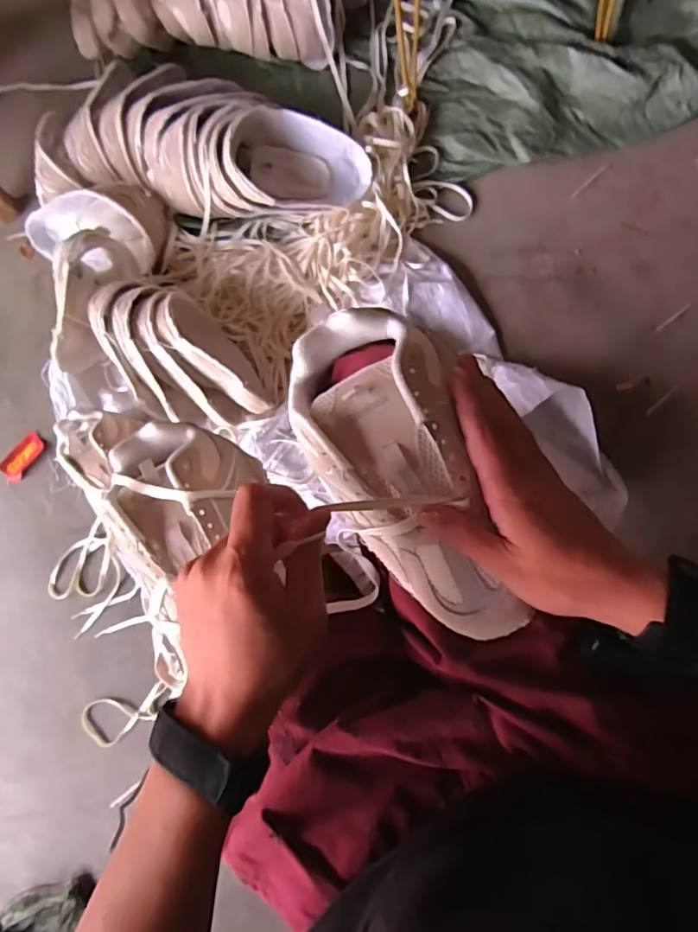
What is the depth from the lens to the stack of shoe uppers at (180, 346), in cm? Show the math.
Edges: (116, 283), (229, 428)
Physical size across the line of sight ≈ 29.6 cm
Size in the image = √((229 − 116)² + (428 − 283)²) = 184 px
Focal length ≈ 540 px
Distance from the camera = focal length × physical size ÷ size in the image = 540 × 29.6 ÷ 184 = 86.9 cm
